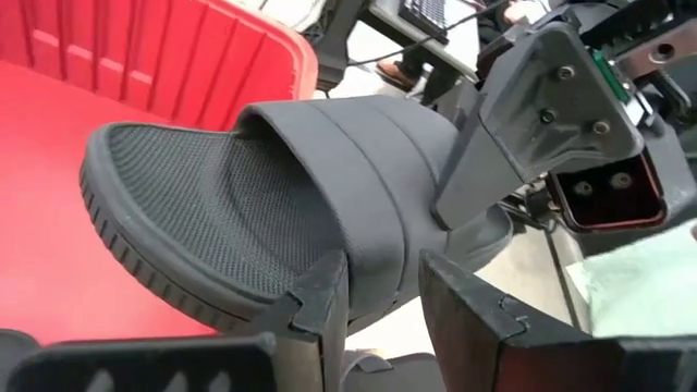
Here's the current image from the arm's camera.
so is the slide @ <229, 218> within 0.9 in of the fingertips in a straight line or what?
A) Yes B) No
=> B
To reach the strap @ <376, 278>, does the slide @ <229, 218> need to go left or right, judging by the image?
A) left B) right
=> B
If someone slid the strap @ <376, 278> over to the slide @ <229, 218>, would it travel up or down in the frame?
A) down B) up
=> B
